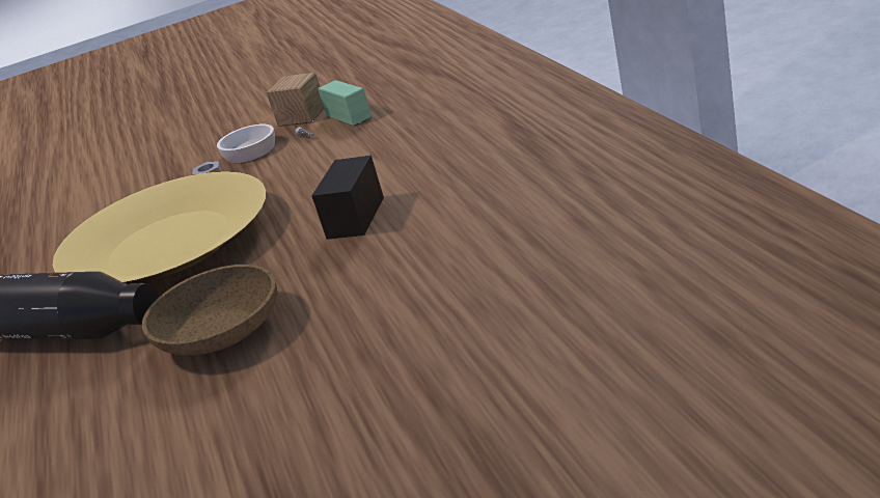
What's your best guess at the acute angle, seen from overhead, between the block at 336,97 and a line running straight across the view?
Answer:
about 54°
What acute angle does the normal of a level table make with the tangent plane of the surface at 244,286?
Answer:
about 47°
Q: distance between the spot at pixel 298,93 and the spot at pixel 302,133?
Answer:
about 4.9 centimeters
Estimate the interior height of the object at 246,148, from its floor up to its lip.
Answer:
about 1.3 centimeters
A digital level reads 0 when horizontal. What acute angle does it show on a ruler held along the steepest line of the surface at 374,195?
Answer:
about 90°
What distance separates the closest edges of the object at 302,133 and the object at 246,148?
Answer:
about 2.1 centimeters
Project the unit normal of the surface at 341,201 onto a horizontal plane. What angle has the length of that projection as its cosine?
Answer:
about 0°
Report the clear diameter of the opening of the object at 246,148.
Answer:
about 5.3 centimeters
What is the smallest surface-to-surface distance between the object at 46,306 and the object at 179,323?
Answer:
about 0.5 centimeters
